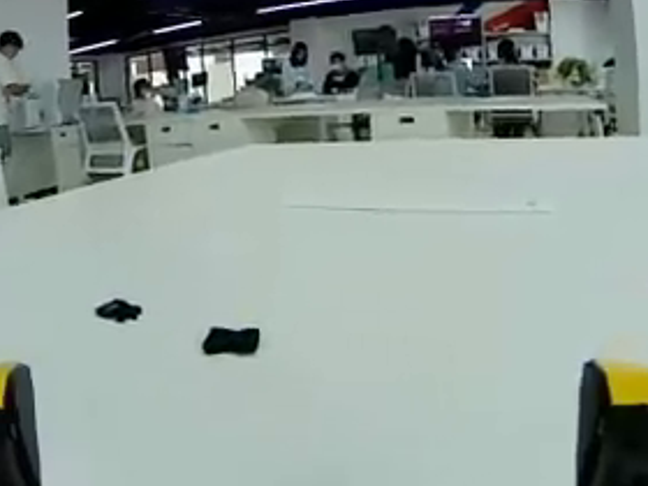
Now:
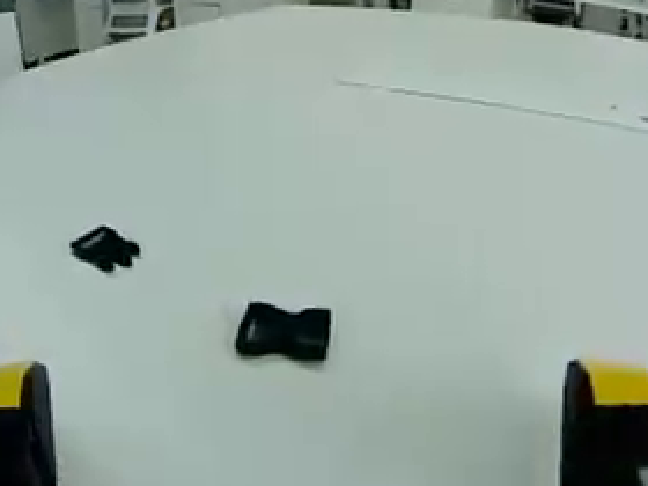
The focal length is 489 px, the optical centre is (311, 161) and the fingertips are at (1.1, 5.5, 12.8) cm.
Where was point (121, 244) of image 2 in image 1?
[129, 308]
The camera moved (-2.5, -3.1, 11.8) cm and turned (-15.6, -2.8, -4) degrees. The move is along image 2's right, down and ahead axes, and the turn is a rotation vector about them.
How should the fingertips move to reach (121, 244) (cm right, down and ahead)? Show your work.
In image 1: (129, 308)
Lens distortion: too large to triangulate
Estimated depth ≈ 19.9 cm
Right of the camera ≈ -8.2 cm
Down from the camera ≈ 3.6 cm
From the fingertips = (right, down, depth) − fingertips = (-8.2, 3.6, 19.9) − (1.1, 5.5, 12.8) = (-9.3, -1.9, 7.1) cm
Between the fingers? no
